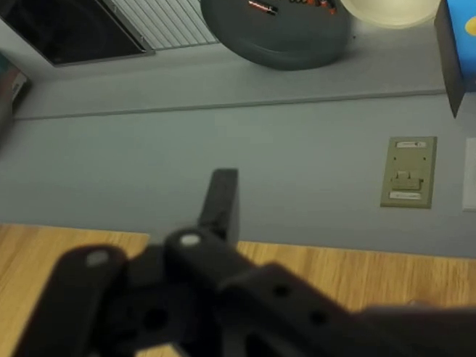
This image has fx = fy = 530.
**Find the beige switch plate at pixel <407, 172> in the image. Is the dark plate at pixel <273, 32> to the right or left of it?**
Left.

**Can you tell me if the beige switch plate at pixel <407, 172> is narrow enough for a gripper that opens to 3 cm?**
No.

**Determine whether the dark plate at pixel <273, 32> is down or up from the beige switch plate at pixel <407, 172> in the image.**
Up.

